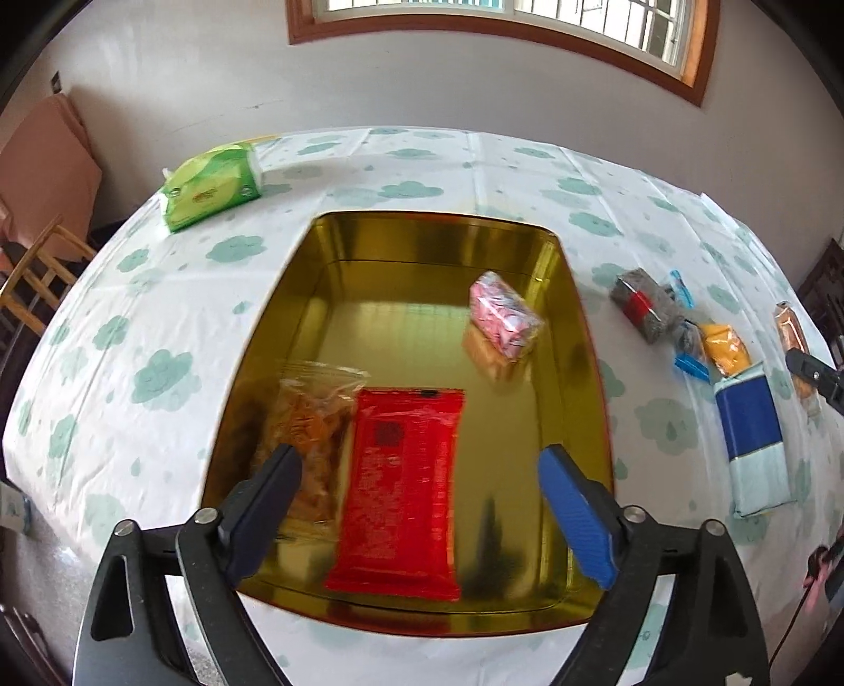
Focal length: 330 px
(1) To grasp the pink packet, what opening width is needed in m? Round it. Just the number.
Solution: 0.03
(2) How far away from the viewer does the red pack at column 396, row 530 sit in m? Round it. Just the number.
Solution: 0.14
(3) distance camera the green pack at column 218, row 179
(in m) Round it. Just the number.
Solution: 0.29
